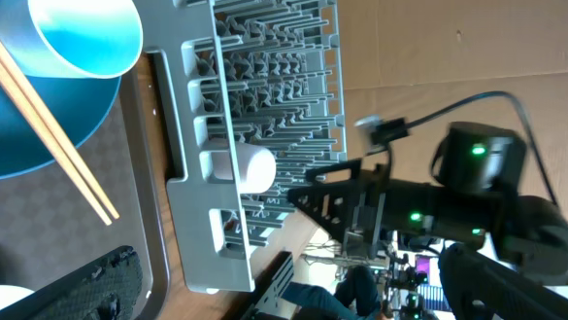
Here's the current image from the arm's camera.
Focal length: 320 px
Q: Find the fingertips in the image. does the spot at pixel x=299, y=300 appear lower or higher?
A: Lower.
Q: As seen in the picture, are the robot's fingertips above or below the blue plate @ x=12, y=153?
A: Below.
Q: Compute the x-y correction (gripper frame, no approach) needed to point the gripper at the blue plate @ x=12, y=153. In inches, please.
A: Left: 7.5 inches, down: 1.0 inches.
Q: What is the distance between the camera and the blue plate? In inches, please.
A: 8.5 inches.
